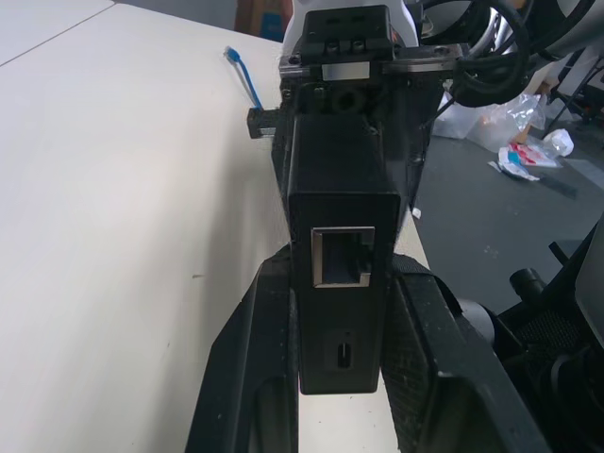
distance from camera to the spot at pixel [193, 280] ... 22 cm
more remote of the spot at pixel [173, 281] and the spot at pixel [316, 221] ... The spot at pixel [173, 281]
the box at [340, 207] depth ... 7 cm
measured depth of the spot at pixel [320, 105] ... 15 cm
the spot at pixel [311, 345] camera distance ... 8 cm
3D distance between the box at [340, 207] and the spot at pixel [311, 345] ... 3 cm
